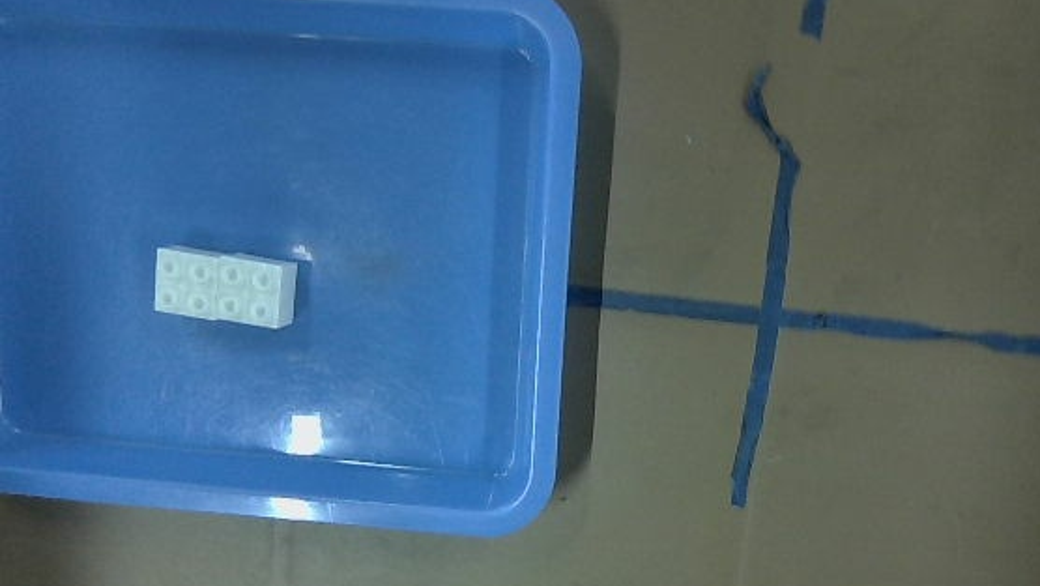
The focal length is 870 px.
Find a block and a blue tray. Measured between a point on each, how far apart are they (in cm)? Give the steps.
Block: pixel (184, 272), depth ≈ 43.3 cm
Blue tray: pixel (363, 126), depth ≈ 43.0 cm
Offset across the image ≈ 11.5 cm
Depth offset = 43.3 − 43.0 = 0.3 cm
Total distance = √(offset across the image² + depth offset²) = √(11.5² + 0.3²) = 11.5 cm
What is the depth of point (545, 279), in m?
0.41
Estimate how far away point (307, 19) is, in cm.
40.7
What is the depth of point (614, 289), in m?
0.44
